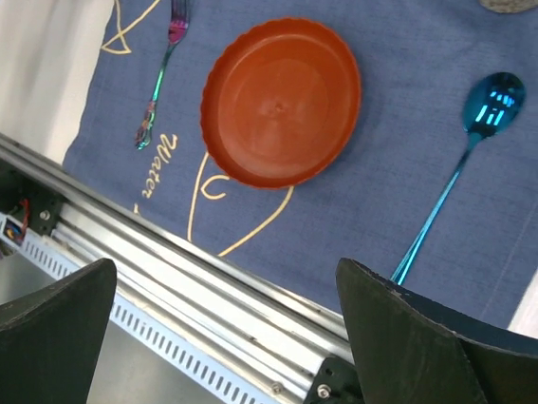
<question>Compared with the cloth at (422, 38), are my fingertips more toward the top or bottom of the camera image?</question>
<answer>bottom</answer>
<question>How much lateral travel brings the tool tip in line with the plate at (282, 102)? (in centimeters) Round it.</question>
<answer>6 centimeters right</answer>
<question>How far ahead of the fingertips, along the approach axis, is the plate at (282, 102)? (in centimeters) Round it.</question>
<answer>26 centimeters</answer>
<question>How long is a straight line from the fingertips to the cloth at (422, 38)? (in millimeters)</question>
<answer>313 millimeters</answer>
